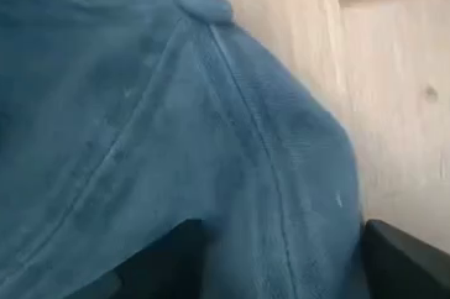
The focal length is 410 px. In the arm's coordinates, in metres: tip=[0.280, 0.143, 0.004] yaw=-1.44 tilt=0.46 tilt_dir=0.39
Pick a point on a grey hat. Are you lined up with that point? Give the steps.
Grey hat: at (82, 115)
Spot straight below the gripper: (291, 243)
Error right in the image ≈ -0.053 m
Error up in the image ≈ 0.033 m
Image right, in the arm's axes = (cos(yaw), sin(yaw)) = (cos(-1.44), sin(-1.44)) = (0.130, -0.991)
Image up, in the arm's axes = (-sin(yaw), cos(yaw)) = (0.991, 0.130)
Move = error right × image right + error up × image up = -0.053 × (0.130, -0.991) + 0.033 × (0.991, 0.130) = (0.026, 0.057) m
New position = tip + move = (0.280, 0.143) + (0.026, 0.057) = (0.306, 0.200) m
Length of the move = √(0.026² + 0.057²) = 0.063 m
Lined up (within 0.02 m)? 0.063 ≥ 0.02, so no
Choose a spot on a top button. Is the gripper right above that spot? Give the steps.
Top button: at (205, 4)
Spot straight below the gripper: (291, 243)
Error right in the image ≈ -0.022 m
Error up in the image ≈ 0.062 m
Image right, in the arm's axes = (cos(yaw), sin(yaw)) = (cos(-1.44), sin(-1.44)) = (0.130, -0.991)
Image up, in the arm's axes = (-sin(yaw), cos(yaw)) = (0.991, 0.130)
Move = error right × image right + error up × image up = -0.022 × (0.130, -0.991) + 0.062 × (0.991, 0.130) = (0.059, 0.030) m
New position = tip + move = (0.280, 0.143) + (0.059, 0.030) = (0.339, 0.173) m
Length of the move = √(0.059² + 0.030²) = 0.066 m
Lined up (within 0.02 m)? 0.066 ≥ 0.02, so no
